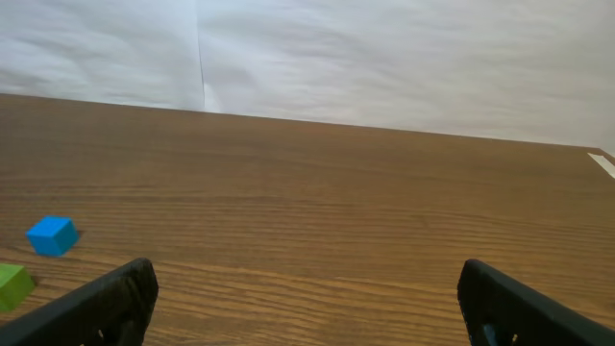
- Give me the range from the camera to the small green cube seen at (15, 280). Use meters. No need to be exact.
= 0.26
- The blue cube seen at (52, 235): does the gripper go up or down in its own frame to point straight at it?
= down
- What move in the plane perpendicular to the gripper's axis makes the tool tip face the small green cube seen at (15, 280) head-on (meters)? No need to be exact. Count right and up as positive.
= [-0.24, -0.12]
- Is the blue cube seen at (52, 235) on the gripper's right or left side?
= left
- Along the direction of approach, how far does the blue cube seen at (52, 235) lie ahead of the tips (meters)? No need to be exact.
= 0.16
